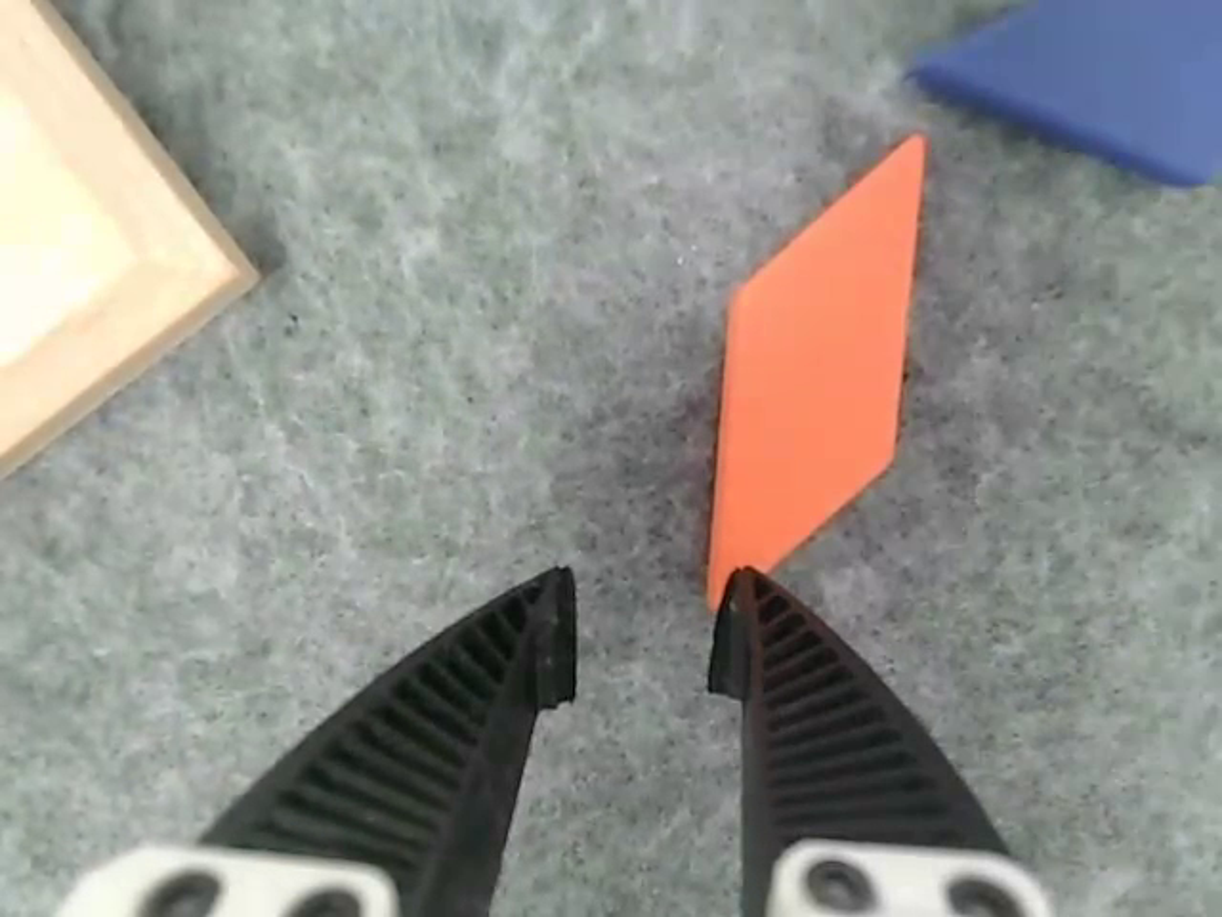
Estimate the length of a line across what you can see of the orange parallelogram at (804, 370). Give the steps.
True span ≈ 2.6 cm
Endpoints: (725, 362), (900, 380)
Span in the image = √((900 − 725)² + (380 − 362)²) = 176 px
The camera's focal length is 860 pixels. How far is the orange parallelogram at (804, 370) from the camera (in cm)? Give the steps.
Distance = focal length × true span / span in the image = 860 × 2.6 / 176 = 12.7 cm
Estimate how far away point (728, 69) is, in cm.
12.8
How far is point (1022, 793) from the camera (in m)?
0.14
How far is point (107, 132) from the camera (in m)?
0.12
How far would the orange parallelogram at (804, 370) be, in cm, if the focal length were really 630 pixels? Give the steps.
Distance = focal length × true span / span in the image = 630 × 2.6 / 176 = 9.3 cm
